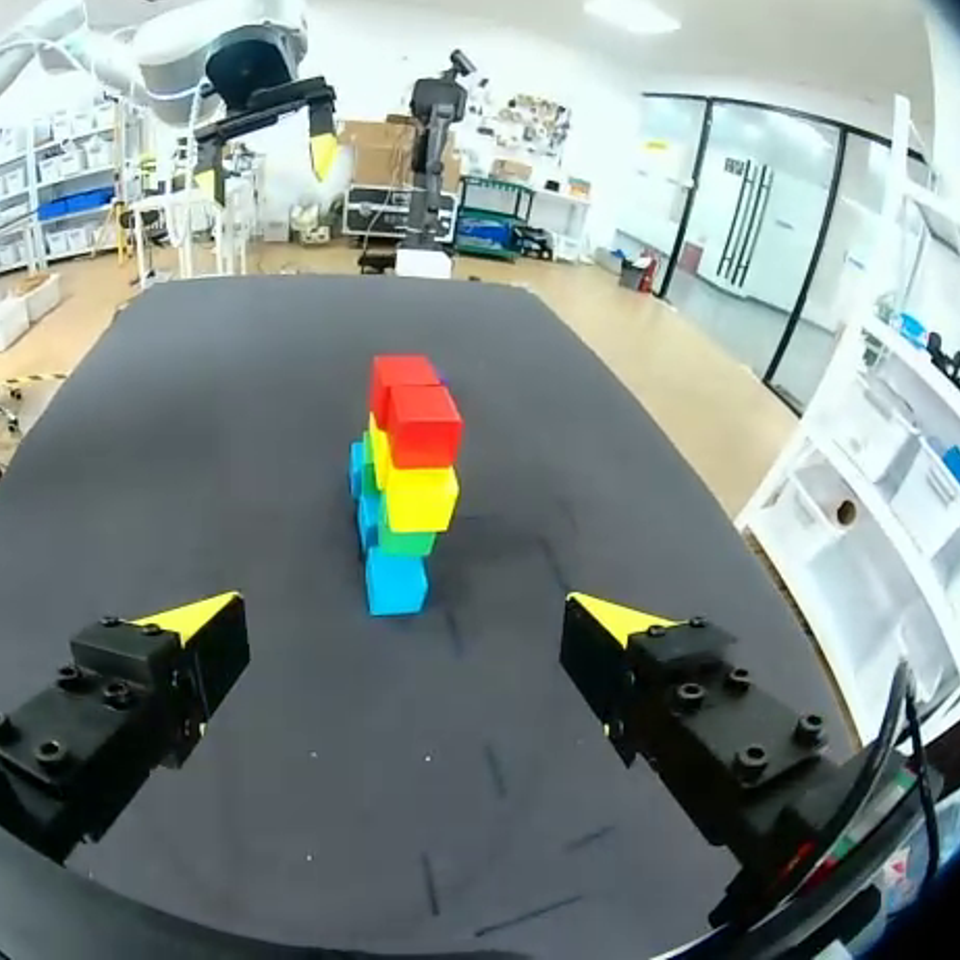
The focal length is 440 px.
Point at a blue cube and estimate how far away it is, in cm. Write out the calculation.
Pixel: (395, 580)
Edge pixels: (366, 581), (427, 581)
Apparent size = 427 − 366 = 61 px
Physical size ≈ 3.3 cm
Depth = focal length × physical size ÷ apparent size = 440 × 3.3 ÷ 61 = 23.8 cm
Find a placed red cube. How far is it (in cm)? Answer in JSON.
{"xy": [395, 368], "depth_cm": 23.3}
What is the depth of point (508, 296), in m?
0.72
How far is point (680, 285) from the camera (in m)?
3.72
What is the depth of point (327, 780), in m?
0.17
